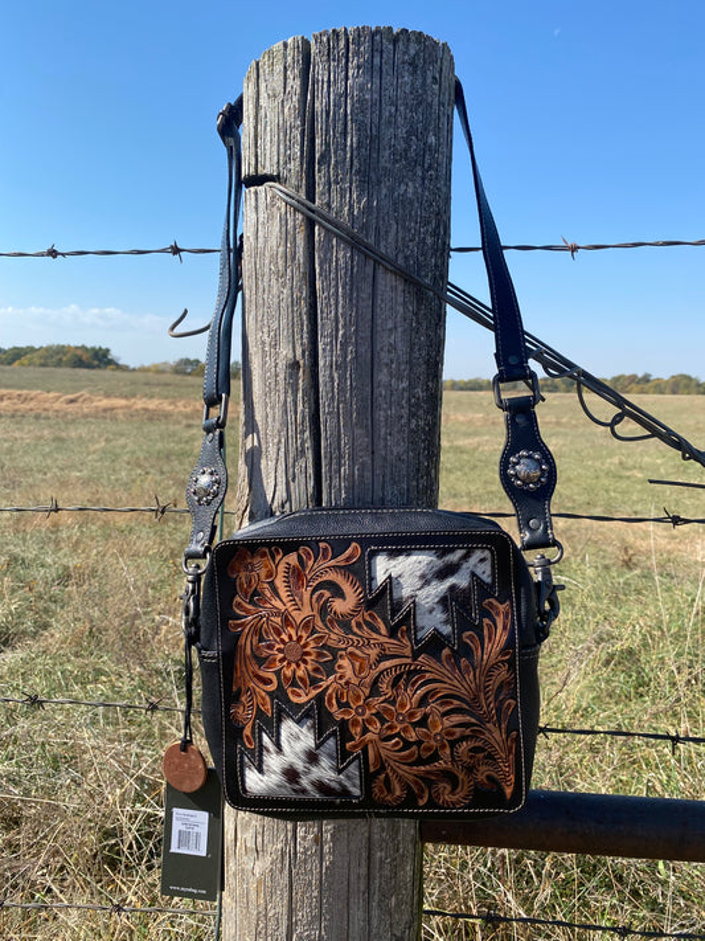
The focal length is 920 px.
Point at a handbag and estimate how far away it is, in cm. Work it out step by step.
Position in the image: (372, 613)
Edge pixels: (367, 814), (456, 89)
Span in pixels = √((456 - 367)² + (814 - 89)²) = 730 px
True span ≈ 48.3 cm
Distance from the camera = focal length × true span / span in pixels = 920 × 48.3 / 730 = 60.9 cm
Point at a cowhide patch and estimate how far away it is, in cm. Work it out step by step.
Position in the image: (431, 582)
Edge pixels: (371, 582), (491, 584)
Span in pixels = √((491 - 371)² + (584 - 582)²) = 120 px
True span ≈ 7.9 cm
Distance from the camera = focal length × true span / span in pixels = 920 × 7.9 / 120 = 60.6 cm
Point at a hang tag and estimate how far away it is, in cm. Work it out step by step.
Position in the image: (193, 841)
Edge pixels: (189, 897), (208, 769)
Span in pixels = √((208 - 189)² + (897 - 769)²) = 129 px
True span ≈ 10.5 cm
Distance from the camera = focal length × true span / span in pixels = 920 × 10.5 / 129 = 74.9 cm
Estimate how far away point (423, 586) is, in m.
0.603
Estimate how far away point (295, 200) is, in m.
0.664
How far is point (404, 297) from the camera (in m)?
0.677
